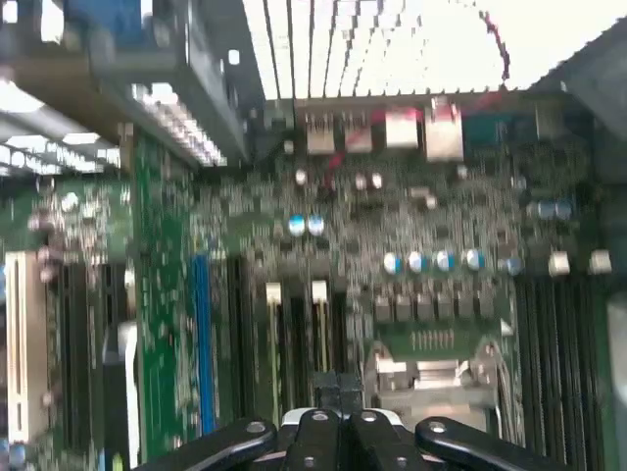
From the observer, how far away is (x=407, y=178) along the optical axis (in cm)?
19.9

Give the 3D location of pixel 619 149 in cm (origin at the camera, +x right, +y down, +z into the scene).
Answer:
(14.7, -4.4, 18.4)

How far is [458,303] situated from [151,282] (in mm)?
142

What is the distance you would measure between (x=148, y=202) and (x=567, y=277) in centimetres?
20.0

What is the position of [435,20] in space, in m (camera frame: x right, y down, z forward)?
(0.036, -0.064, 0.111)

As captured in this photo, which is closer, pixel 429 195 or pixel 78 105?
pixel 78 105

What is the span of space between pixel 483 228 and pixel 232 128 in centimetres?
13.4

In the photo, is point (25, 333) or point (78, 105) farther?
point (25, 333)

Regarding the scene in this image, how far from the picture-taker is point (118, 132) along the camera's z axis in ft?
0.428

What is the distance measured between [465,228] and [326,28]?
12.6 centimetres

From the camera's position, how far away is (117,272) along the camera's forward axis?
19.1cm

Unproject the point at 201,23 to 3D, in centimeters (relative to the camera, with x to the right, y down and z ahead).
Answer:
(-2.9, -5.6, 9.9)

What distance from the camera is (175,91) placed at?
0.105m

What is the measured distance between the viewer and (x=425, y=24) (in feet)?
0.371

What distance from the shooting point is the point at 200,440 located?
99mm

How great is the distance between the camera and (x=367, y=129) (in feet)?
0.602

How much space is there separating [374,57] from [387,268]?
0.101 m

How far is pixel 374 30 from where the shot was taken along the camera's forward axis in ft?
0.378

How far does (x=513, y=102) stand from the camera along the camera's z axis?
17.4 centimetres

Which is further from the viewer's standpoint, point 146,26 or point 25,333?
point 25,333

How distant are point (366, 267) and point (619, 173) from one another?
0.129 metres

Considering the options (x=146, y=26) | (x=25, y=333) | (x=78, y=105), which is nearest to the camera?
(x=146, y=26)

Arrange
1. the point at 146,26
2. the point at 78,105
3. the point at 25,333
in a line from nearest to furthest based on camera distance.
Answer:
the point at 146,26 < the point at 78,105 < the point at 25,333
